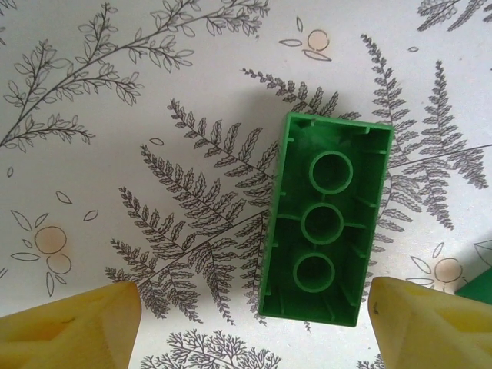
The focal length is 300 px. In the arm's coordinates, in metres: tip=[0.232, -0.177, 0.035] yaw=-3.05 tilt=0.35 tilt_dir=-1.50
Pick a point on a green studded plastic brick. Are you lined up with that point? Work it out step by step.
Green studded plastic brick: at (334, 159)
Where the gripper would land: (253, 267)
Gap right in the picture ≈ 0.028 m
Gap up in the picture ≈ 0.042 m
Picture right, in the arm's axes = (cos(yaw), sin(yaw)) = (cos(-3.05), sin(-3.05)) = (-0.996, -0.091)
Picture up, in the arm's axes = (-sin(yaw), cos(yaw)) = (0.091, -0.996)
Move = gap right × picture right + gap up × picture up = 0.028 × (-0.996, -0.091) + 0.042 × (0.091, -0.996) = (-0.024, -0.044) m
Target = tip + move = (0.232, -0.177) + (-0.024, -0.044) = (0.208, -0.221) m
Distance to move = √((-0.024)² + (-0.044)²) = 0.050 m
Lined up (within 0.02 m)? 0.050 ≥ 0.02, so no
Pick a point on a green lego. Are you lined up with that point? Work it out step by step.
Green lego: at (477, 290)
Where the gripper would land: (253, 267)
Gap right in the picture ≈ 0.085 m
Gap up in the picture ≈ -0.009 m
Picture right, in the arm's axes = (cos(yaw), sin(yaw)) = (cos(-3.05), sin(-3.05)) = (-0.996, -0.091)
Picture up, in the arm's axes = (-sin(yaw), cos(yaw)) = (0.091, -0.996)
Move = gap right × picture right + gap up × picture up = 0.085 × (-0.996, -0.091) + (-0.009) × (0.091, -0.996) = (-0.085, 0.001) m
Target = tip + move = (0.232, -0.177) + (-0.085, 0.001) = (0.147, -0.176) m
Distance to move = √((-0.085)² + 0.001²) = 0.085 m
Lined up (within 0.02 m)? 0.085 ≥ 0.02, so no
